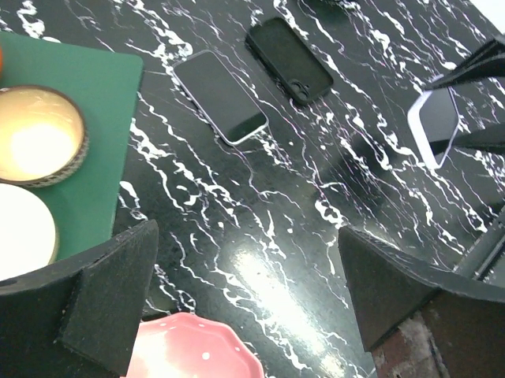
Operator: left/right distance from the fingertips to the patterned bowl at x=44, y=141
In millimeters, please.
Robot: Left 237 millimeters.
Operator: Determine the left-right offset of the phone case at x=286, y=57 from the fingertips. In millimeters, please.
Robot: Right 51 millimeters.
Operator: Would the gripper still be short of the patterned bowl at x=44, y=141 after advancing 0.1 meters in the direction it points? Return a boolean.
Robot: True
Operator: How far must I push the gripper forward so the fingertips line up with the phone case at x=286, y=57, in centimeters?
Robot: About 39.1 centimeters.
